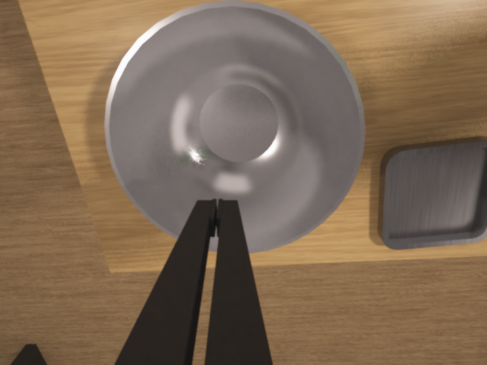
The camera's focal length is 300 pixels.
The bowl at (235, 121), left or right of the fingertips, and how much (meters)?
0.005m to the right

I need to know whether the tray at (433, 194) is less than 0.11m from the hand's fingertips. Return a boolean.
false

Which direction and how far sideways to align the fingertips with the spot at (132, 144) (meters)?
0.070m to the left

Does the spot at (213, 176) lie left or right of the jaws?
left

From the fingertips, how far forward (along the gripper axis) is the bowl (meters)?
around 0.139m

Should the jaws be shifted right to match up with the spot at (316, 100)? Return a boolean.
true

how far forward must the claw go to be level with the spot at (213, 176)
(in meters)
around 0.131m

